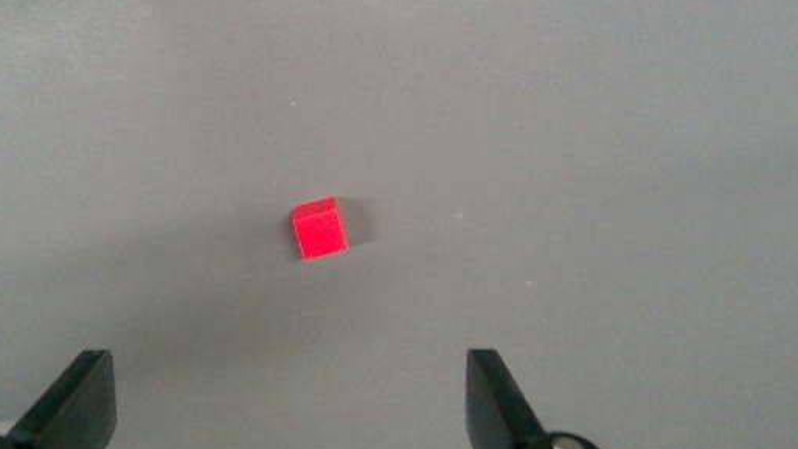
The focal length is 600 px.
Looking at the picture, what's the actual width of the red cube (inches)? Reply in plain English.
I'd say 1.4 in.

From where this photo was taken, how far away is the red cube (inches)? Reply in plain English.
18.6 in or so.

